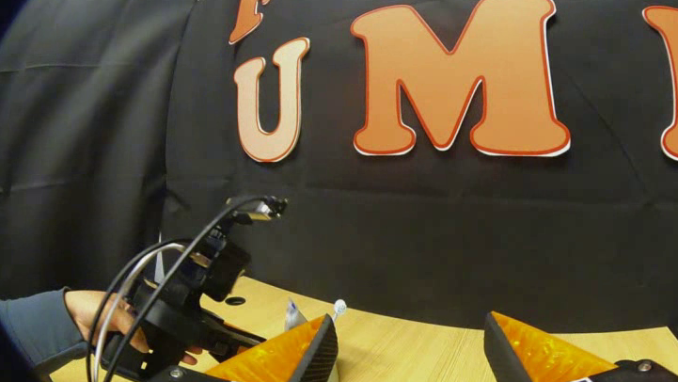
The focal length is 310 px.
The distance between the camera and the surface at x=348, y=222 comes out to 0.59 m.
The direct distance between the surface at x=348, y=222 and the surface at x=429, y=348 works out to 0.31 m.
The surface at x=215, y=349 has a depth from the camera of 0.25 m.
